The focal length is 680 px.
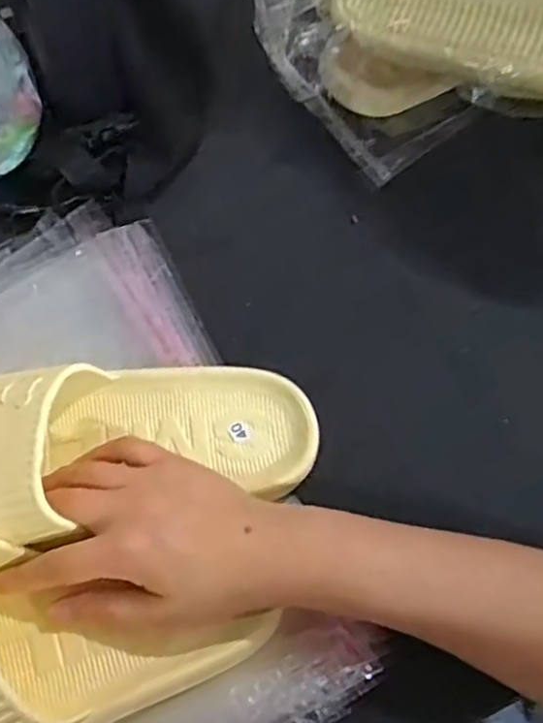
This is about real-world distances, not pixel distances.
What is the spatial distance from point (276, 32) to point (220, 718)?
46.7 cm

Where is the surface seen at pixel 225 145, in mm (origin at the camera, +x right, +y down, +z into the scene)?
(-34, -155, 509)

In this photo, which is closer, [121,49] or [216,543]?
[216,543]

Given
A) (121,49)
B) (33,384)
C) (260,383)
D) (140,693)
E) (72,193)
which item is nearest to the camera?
(140,693)

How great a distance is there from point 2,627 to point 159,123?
0.364m

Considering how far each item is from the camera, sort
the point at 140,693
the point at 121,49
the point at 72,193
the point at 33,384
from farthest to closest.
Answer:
the point at 121,49 > the point at 72,193 > the point at 33,384 > the point at 140,693

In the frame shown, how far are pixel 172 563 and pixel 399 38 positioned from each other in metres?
0.364

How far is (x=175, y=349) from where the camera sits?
0.417m

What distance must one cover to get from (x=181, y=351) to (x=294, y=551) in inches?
5.94

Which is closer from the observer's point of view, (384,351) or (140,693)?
(140,693)

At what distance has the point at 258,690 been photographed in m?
0.338

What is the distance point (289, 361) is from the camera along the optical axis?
45.4 centimetres

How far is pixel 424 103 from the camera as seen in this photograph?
0.523 meters

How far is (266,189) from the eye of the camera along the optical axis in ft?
1.623

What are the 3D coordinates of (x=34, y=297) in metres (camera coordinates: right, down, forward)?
(-0.146, -0.039, 0.414)

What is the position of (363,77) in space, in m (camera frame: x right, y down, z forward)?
(0.065, -0.203, 0.517)

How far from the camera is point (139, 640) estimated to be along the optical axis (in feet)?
1.058

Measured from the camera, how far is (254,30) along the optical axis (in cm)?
52.9

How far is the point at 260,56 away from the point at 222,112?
0.050 metres

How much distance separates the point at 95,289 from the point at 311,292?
5.48 inches

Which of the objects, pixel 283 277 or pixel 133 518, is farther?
pixel 283 277

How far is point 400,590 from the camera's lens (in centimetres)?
31.3

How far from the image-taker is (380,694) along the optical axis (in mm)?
525
